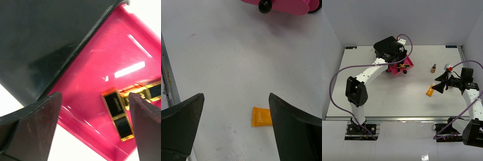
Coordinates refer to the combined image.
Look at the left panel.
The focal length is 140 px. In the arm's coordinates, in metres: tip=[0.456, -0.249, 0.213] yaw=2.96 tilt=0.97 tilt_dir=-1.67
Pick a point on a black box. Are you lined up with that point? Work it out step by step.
Black box: pixel (40, 37)
Going straight down, the gripper lands at: (101, 94)
Error right in the image ≈ -0.065 m
Error up in the image ≈ 0.066 m
Image right, in the arm's axes = (cos(yaw), sin(yaw)) = (cos(2.96), sin(2.96)) = (-0.984, 0.181)
Image up, in the arm's axes = (-sin(yaw), cos(yaw)) = (-0.181, -0.984)
Move = error right × image right + error up × image up = -0.065 × (-0.984, 0.181) + 0.066 × (-0.181, -0.984) = (0.052, -0.077) m
Goal = tip + move = (0.456, -0.249) + (0.052, -0.077) = (0.508, -0.326) m
Distance to move = √(0.052² + (-0.077)²) = 0.093 m
Lined up (within 0.02 m)? 0.093 ≥ 0.02, so no
